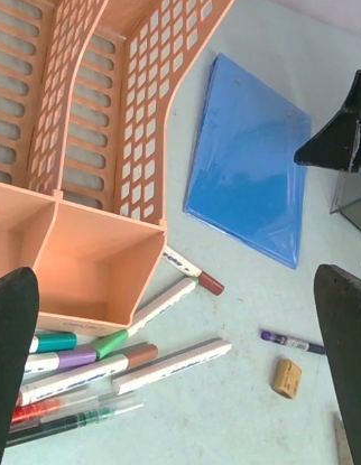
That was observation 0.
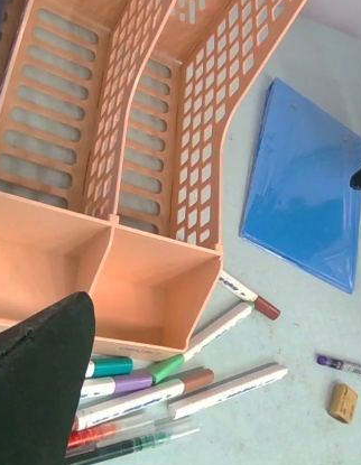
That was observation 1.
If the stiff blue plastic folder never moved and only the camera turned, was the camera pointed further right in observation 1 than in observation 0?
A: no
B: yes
A
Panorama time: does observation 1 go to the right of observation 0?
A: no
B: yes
A
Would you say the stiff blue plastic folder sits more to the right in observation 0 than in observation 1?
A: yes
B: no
B
